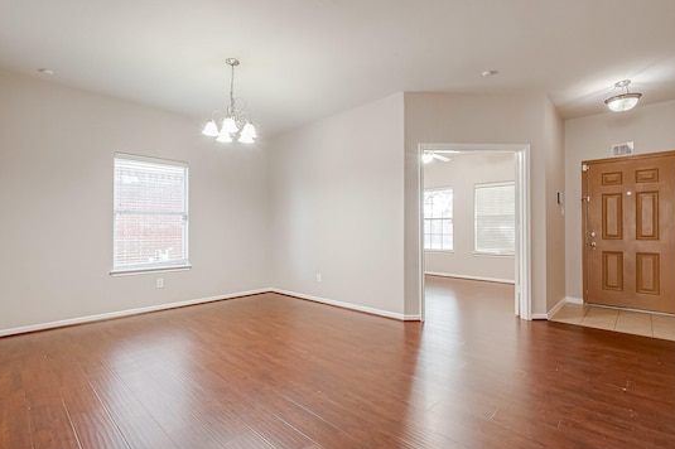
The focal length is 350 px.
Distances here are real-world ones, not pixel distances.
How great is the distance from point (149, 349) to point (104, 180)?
2355 mm

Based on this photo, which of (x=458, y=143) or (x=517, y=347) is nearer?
(x=517, y=347)

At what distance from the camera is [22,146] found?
12.8ft

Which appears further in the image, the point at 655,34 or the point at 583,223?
the point at 583,223

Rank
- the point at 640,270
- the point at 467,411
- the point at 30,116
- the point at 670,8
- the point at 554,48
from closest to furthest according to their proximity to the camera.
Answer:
the point at 467,411, the point at 670,8, the point at 554,48, the point at 30,116, the point at 640,270

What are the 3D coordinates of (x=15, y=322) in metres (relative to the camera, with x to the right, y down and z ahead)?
(-3.45, 1.05, 3.83)

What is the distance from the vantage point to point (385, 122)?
4491mm

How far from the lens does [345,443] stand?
1861 millimetres

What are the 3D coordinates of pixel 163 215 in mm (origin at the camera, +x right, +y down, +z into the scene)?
(-2465, -132, 5025)

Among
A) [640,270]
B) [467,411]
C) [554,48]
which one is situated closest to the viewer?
[467,411]

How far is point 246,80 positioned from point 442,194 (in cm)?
558

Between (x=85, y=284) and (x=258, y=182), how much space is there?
2902 millimetres

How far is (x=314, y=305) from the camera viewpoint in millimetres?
5138

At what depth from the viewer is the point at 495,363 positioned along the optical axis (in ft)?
9.61

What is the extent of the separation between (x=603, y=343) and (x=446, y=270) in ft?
15.2

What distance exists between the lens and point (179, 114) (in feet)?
16.8

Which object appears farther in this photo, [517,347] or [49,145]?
[49,145]

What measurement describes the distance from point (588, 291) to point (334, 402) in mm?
4676

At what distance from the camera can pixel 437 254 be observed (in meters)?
8.22

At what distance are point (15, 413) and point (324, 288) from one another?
3599 millimetres

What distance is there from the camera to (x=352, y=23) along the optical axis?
2839 millimetres

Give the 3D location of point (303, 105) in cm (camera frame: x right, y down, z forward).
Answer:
(-46, -161, 477)

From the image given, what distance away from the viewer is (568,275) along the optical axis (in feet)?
17.4
